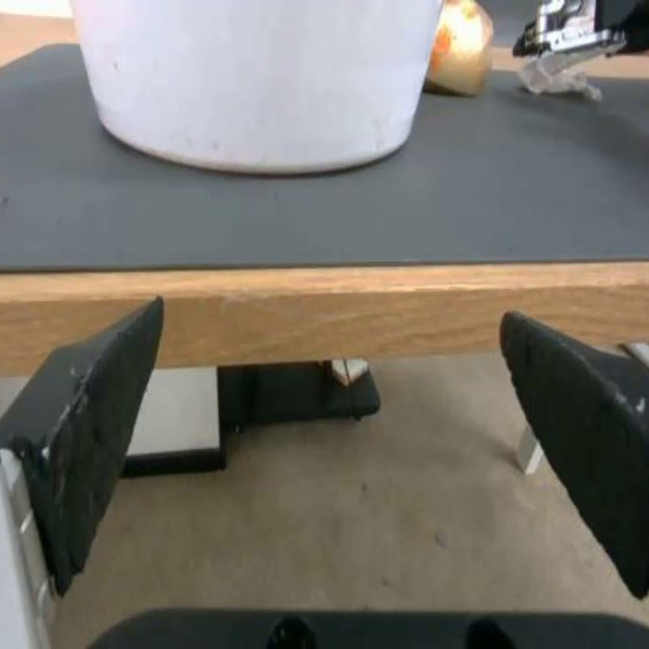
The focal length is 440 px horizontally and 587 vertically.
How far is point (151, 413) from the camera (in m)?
1.029
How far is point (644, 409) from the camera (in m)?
0.083
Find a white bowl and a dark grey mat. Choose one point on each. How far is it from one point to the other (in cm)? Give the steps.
White bowl: pixel (256, 82), depth ≈ 18.6 cm
Dark grey mat: pixel (297, 208), depth ≈ 19.4 cm
Difference in the image plane ≈ 4.2 cm
Depth difference = 19.4 - 18.6 = 0.8 cm
Straight-line distance = sqrt(difference in the image plane^2 + depth difference^2) = sqrt(4.2^2 + 0.8^2) = 4.3 cm
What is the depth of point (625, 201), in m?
0.226
